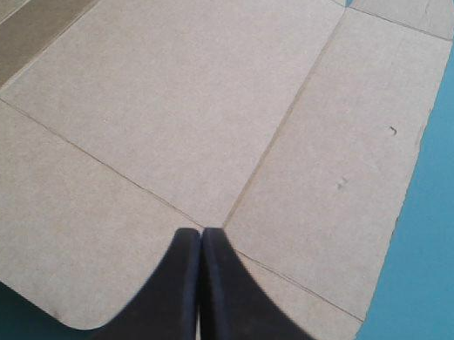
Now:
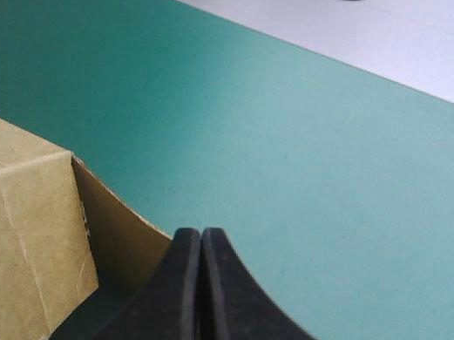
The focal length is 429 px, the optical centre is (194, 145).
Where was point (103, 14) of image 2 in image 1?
out of view
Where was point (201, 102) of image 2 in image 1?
out of view
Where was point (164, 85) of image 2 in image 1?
out of view
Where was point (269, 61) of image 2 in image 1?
out of view
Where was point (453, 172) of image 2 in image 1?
out of view
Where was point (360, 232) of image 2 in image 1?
out of view
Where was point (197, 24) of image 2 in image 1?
out of view
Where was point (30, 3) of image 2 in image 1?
out of view
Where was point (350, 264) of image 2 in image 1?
out of view
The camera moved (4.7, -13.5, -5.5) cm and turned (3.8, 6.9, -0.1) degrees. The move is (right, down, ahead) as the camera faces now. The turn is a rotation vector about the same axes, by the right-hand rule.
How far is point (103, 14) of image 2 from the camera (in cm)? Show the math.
Match in image 1: out of view, so can't triangulate
Depth by eye ≈ 66.3 cm
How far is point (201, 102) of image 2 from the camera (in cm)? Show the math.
Match in image 1: out of view, so can't triangulate
Depth by eye ≈ 56.8 cm
